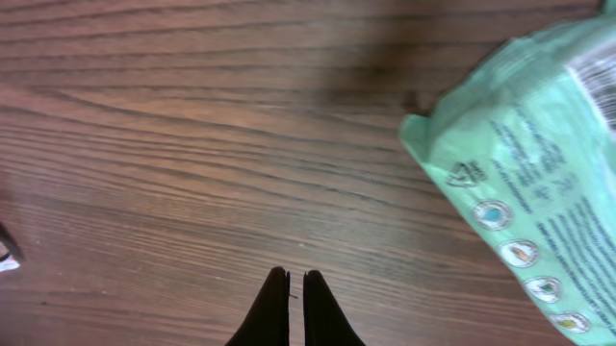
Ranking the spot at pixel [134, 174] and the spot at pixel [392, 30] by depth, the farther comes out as the spot at pixel [134, 174].
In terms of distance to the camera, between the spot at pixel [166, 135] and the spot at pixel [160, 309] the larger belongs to the spot at pixel [160, 309].
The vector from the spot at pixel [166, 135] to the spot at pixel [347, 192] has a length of 3.7 inches.
